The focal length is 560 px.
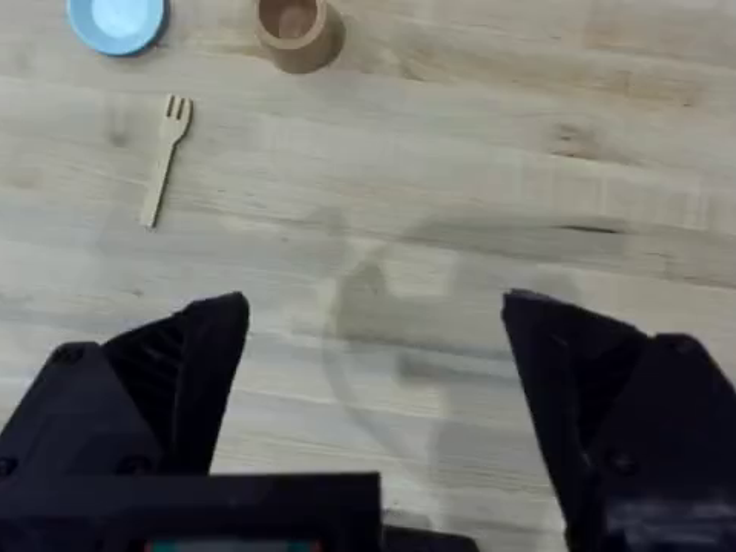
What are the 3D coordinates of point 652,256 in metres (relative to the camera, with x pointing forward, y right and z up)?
(0.476, 0.242, 0.016)

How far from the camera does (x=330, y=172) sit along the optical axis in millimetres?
475

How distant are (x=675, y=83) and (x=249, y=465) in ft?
1.602

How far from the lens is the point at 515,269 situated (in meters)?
0.478

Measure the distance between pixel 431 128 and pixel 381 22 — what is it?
98mm

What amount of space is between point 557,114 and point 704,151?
129mm

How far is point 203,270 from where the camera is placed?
48.1 cm

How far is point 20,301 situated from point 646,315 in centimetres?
53.6

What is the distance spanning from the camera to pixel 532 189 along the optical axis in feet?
1.555

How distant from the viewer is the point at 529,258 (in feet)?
1.566

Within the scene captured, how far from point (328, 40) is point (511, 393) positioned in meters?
0.328

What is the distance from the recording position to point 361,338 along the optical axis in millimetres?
483

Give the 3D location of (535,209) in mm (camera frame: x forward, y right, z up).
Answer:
(475, 142, 57)

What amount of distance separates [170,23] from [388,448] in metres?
0.406

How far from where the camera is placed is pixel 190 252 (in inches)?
18.91

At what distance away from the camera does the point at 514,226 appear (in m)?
0.476

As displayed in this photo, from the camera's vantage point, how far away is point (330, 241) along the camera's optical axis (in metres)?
0.479

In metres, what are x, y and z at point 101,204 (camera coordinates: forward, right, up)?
(0.479, -0.226, 0.061)
